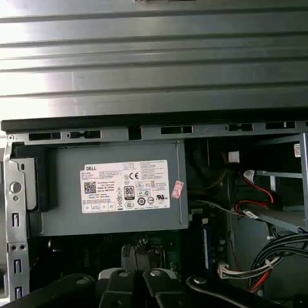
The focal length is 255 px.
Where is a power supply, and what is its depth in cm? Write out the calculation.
Position in the image: (119, 187)
Opposite edges: (55, 191), (173, 185)
Apparent span = √((173 - 55)² + (191 - 185)²) = 118 px
Real span ≈ 10.3 cm
Depth = focal length · real span / apparent span = 255 · 10.3 / 118 = 22.3 cm
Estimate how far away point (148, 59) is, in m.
0.38
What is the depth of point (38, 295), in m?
0.09
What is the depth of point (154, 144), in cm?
22.3
